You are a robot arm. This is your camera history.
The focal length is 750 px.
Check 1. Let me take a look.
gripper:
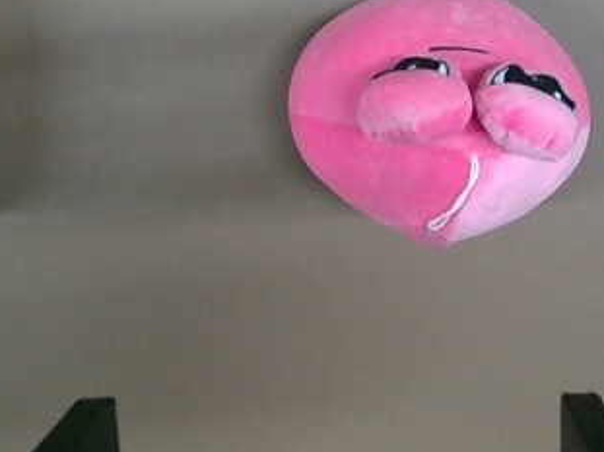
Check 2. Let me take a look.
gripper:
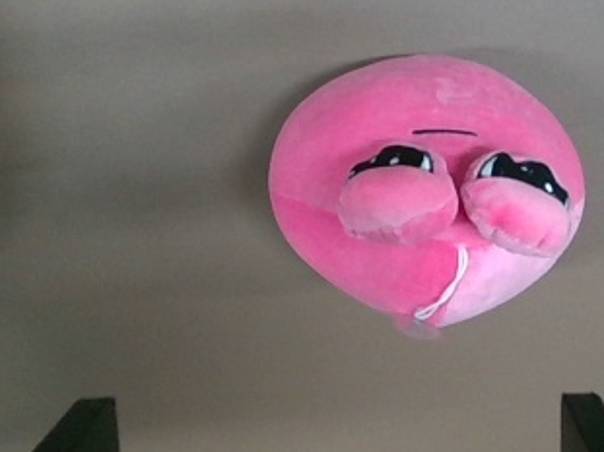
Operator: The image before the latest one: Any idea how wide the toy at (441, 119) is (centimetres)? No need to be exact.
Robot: 16 cm
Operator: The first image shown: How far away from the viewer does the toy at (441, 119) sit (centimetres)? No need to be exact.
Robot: 35 cm
